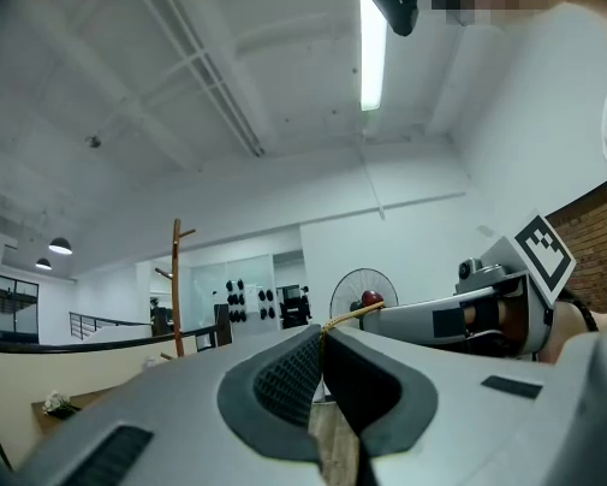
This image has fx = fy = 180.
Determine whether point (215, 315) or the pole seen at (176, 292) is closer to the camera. the pole seen at (176, 292)
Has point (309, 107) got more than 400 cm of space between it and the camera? nope
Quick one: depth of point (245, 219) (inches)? approximately 97.5 in
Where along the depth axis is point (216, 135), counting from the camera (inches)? approximately 93.3 in
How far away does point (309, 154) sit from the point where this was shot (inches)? approximately 98.9 in
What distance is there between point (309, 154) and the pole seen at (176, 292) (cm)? approximately 242.8 cm
